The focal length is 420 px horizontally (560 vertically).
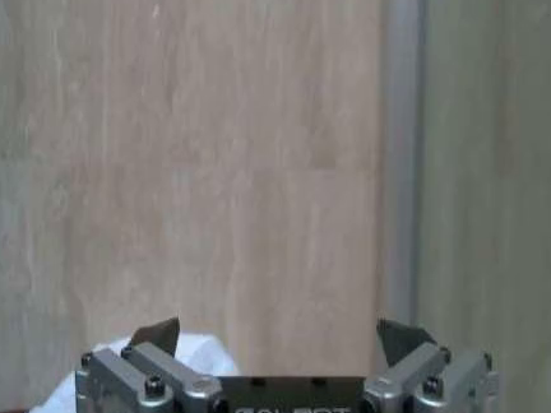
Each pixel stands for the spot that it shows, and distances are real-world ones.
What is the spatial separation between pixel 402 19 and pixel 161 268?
1.115ft

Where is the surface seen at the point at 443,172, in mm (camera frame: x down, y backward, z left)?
(-31, -496, -198)

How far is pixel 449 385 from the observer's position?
131 millimetres

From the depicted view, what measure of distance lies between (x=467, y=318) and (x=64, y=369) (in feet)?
1.562

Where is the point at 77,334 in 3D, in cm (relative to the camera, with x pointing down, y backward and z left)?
(10.1, -42.8, 21.0)

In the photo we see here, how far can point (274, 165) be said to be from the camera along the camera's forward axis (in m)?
0.467

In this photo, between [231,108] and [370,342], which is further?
[370,342]

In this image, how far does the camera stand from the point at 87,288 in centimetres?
42.8

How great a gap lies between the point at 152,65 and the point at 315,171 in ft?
0.659

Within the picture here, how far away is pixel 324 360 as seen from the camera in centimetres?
49.2

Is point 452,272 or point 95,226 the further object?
point 452,272

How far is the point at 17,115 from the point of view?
15.90 inches

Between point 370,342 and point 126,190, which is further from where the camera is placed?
point 370,342

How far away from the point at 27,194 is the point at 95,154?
7.3cm

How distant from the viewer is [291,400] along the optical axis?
5.14 inches

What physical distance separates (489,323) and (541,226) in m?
0.117

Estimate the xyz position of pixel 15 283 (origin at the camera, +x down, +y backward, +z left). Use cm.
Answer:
(5.9, -41.2, 26.7)

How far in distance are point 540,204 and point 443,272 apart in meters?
0.156

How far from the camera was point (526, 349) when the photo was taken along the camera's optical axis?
533mm

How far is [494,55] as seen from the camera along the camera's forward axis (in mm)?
525

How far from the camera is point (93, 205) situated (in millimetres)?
425
